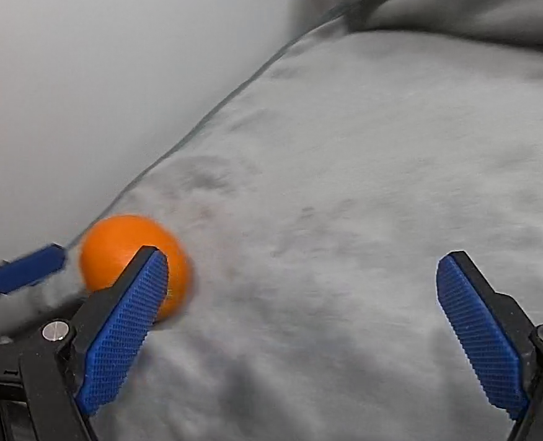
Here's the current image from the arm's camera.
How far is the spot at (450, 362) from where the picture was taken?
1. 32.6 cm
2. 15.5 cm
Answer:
2
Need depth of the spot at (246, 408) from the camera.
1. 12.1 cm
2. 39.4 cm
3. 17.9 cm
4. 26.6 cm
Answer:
3
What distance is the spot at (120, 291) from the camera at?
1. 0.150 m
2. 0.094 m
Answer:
2
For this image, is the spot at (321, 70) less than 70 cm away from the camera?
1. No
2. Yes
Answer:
2
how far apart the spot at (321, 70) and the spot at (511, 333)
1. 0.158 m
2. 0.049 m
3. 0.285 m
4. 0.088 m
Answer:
3
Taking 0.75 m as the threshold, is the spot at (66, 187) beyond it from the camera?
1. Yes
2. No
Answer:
2
